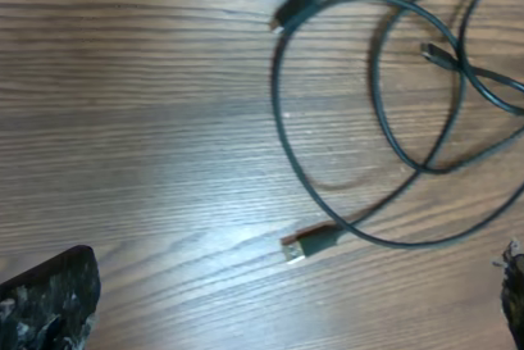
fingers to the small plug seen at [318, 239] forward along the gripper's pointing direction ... 6 inches
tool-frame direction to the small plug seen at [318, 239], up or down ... down
